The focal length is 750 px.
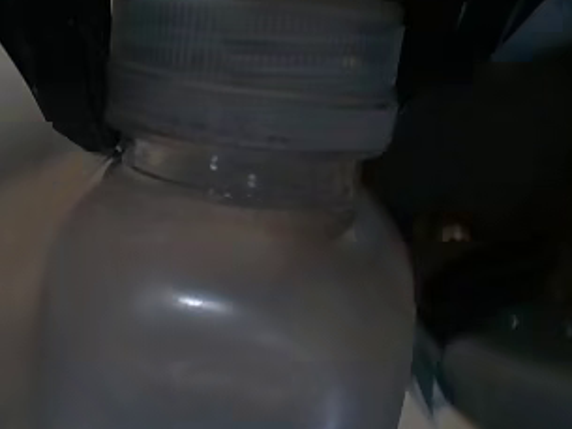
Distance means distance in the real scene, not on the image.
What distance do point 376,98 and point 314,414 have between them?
0.156ft

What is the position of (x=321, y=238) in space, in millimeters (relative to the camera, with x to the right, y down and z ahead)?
(4, 3, 95)

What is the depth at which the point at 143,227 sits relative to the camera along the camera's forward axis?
0.091m

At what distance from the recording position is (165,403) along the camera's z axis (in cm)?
10.3

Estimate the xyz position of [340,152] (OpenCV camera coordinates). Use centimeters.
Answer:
(0.6, -0.7, 8.4)

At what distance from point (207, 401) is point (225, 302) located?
0.016 meters

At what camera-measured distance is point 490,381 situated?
33.7 centimetres

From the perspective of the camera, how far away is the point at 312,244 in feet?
0.312

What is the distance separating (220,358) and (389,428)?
29 mm

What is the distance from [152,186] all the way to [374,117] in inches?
1.06

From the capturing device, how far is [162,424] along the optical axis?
10.5 centimetres

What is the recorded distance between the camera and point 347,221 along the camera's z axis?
0.094 m

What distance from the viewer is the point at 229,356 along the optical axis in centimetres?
10.1

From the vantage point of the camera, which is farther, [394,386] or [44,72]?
[394,386]

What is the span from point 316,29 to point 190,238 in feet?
0.099

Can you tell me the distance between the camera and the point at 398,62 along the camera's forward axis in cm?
8.3

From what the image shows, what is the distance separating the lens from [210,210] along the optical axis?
92 mm

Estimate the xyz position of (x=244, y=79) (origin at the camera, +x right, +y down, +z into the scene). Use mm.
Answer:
(-5, -15, 82)
